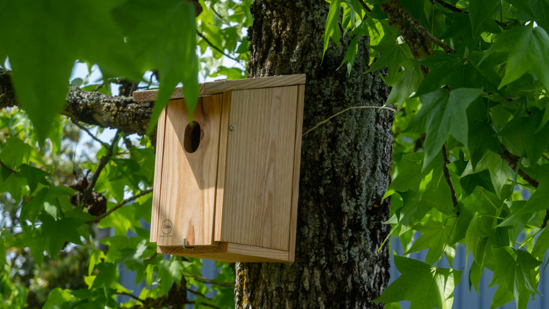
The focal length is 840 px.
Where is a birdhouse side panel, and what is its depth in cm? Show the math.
Position in the image: (259, 168)
Edge pixels: (252, 245), (268, 88)
Size in the image = sqrt((268 - 252)**2 + (245 - 88)**2) = 158 px
Real size ~ 22.1 cm
Distance from the camera = focal length * real size / size in the image = 840 * 22.1 / 158 = 117.5 cm
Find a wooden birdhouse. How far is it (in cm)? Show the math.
Position in the image: (229, 171)
Edge pixels: (208, 258), (251, 78)
Size in the image = sqrt((251 - 208)**2 + (258 - 78)**2) = 185 px
Real size ~ 25.9 cm
Distance from the camera = focal length * real size / size in the image = 840 * 25.9 / 185 = 117.6 cm
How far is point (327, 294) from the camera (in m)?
1.147
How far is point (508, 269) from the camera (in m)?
0.914
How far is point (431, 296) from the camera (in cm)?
98.6
